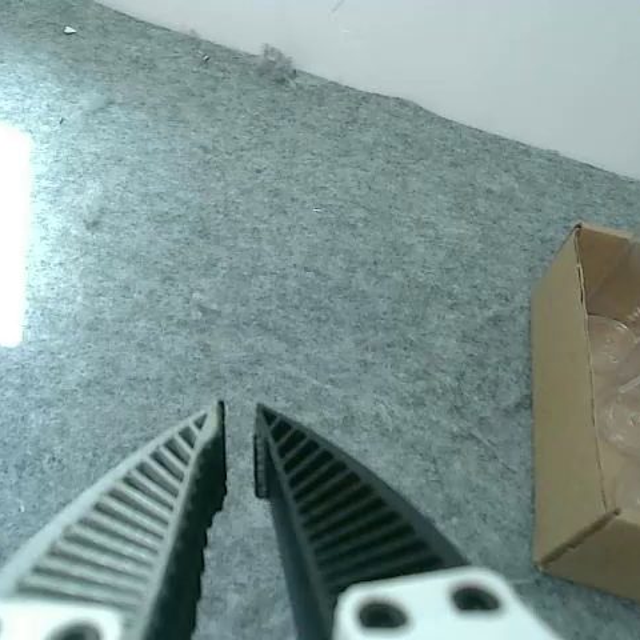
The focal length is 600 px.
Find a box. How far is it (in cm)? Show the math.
Pixel: (563, 400)
Endpoints: (625, 233), (625, 596)
Apparent size = 596 - 233 = 363 px
True size ≈ 17.7 cm
Distance from the camera = focal length × true size / apparent size = 600 × 17.7 / 363 = 29.3 cm
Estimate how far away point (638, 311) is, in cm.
34.2
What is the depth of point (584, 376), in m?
0.263
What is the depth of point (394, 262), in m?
0.380
